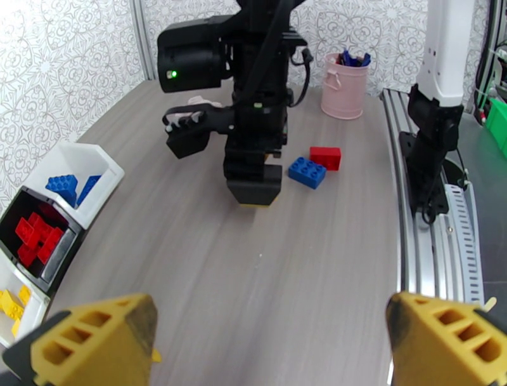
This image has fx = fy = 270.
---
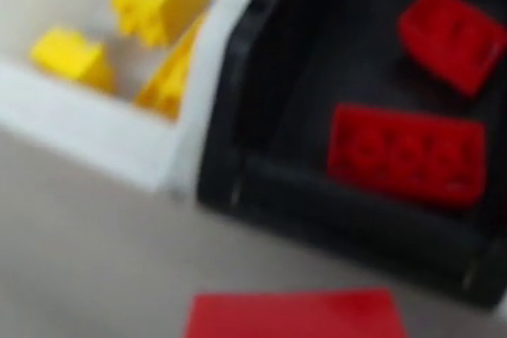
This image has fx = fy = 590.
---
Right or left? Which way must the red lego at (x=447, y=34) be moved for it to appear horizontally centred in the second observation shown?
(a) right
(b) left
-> b
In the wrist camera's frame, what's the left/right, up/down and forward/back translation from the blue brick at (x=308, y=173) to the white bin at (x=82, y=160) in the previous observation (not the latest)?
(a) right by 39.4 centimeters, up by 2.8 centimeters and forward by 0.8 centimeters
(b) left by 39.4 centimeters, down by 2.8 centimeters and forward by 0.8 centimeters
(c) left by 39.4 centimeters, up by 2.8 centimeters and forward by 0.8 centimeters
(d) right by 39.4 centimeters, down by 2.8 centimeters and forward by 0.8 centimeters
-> c
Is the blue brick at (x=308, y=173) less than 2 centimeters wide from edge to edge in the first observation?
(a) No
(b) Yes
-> a
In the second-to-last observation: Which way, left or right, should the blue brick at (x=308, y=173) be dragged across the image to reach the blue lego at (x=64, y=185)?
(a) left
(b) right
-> a
